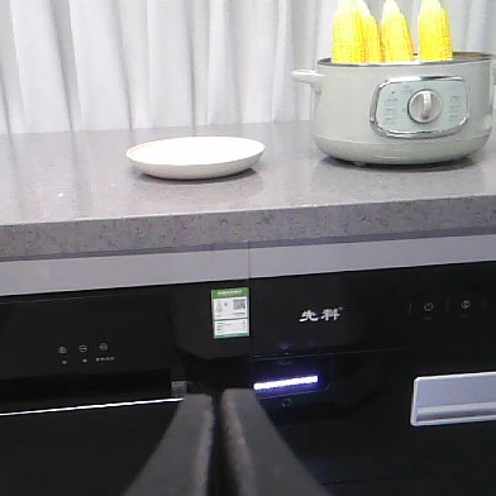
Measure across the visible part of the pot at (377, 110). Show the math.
True size ≈ 22.8 cm
Opposite edges: (313, 114), (491, 105)
Size in the image = √((491 − 313)² + (114 − 105)²) = 178 px
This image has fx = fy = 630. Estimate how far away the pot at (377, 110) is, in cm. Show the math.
Distance = focal length × true size / size in the image = 630 × 22.8 / 178 = 80.7 cm
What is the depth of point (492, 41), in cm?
126.7
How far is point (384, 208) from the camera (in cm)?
70.4
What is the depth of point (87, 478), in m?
0.817
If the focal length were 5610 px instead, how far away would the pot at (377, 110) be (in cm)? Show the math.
Distance = focal length × true size / size in the image = 5610 × 22.8 / 178 = 718.6 cm
